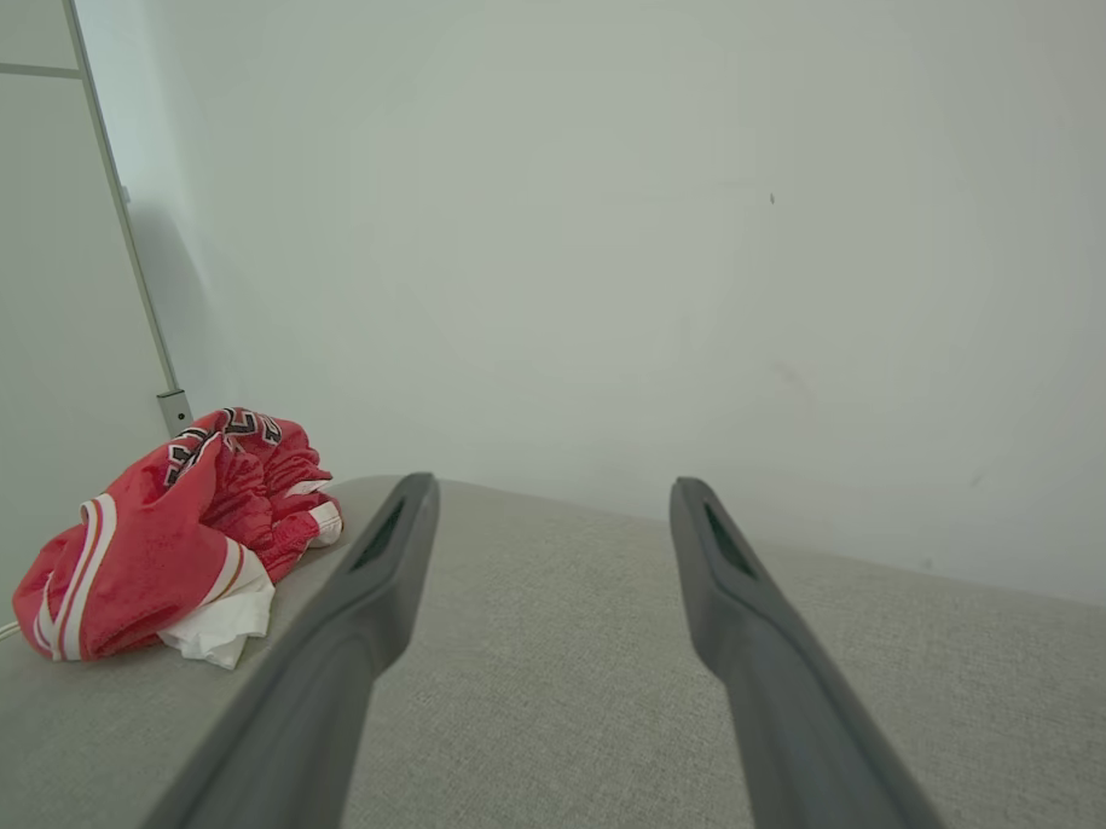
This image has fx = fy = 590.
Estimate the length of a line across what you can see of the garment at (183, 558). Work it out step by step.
Physical size ~ 22.7 cm
Edges: (86, 660), (306, 433)
Size in pixels = sqrt((306 - 86)**2 + (660 - 433)**2) = 316 px
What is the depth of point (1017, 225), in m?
0.434
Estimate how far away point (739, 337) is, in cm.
57.8
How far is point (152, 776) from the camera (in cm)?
27.5
